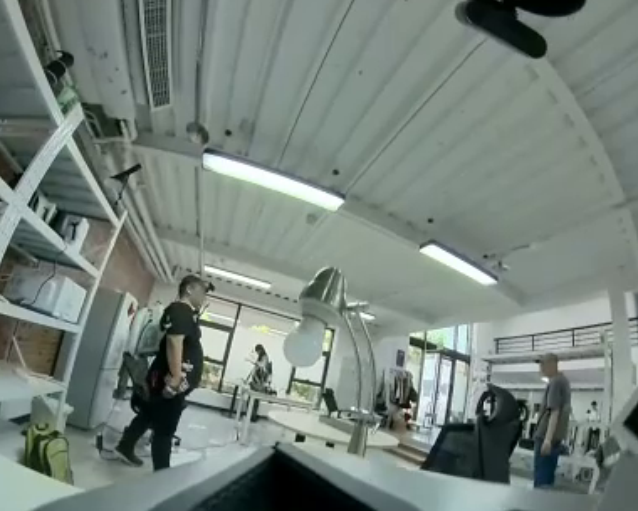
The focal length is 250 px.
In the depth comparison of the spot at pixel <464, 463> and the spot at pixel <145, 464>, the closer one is the spot at pixel <464, 463>.
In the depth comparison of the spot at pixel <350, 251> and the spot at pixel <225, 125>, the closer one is the spot at pixel <225, 125>.
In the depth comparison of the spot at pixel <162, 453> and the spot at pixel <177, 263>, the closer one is the spot at pixel <162, 453>.
